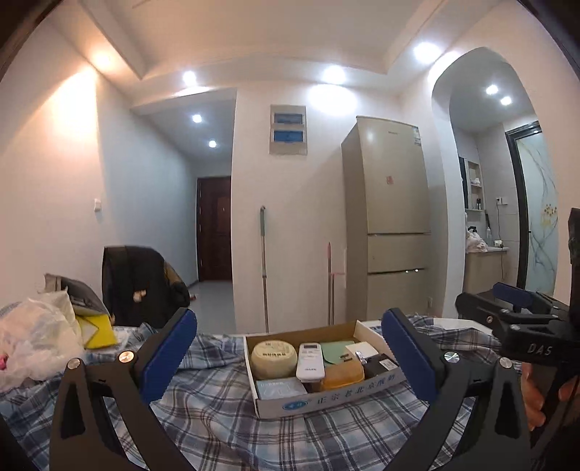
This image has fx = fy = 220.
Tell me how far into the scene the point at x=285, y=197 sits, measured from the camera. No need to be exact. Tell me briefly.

1.8 metres or so.

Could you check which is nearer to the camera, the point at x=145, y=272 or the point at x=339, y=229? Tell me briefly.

Going with the point at x=145, y=272.

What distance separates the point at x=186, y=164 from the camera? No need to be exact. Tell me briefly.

Looks like 3.7 metres.

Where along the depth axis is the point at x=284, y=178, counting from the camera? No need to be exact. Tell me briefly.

Roughly 1.8 metres.

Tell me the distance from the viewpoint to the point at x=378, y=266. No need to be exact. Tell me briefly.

I'd say 1.4 metres.

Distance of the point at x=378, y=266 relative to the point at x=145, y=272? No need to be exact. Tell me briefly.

roughly 1.5 metres

